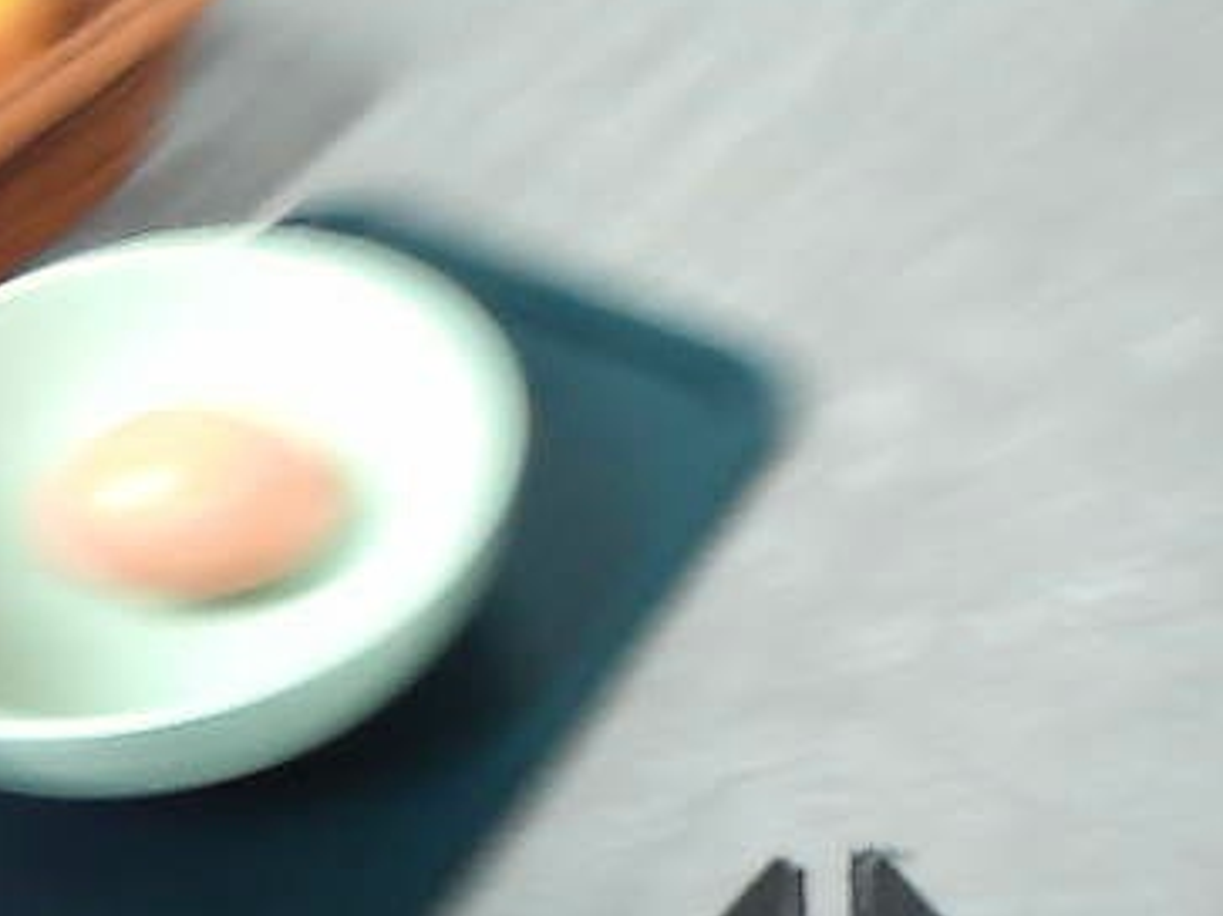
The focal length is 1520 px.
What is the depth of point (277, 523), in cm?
33.3
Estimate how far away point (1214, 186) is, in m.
0.481
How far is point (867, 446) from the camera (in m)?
0.402
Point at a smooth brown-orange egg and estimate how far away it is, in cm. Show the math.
Position in the image: (193, 503)
Opposite edges: (190, 409), (190, 597)
Size in pixels = 597 - 409 = 188 px
True size ≈ 4.3 cm
Depth = focal length · true size / size in pixels = 1520 · 4.3 / 188 = 34.8 cm
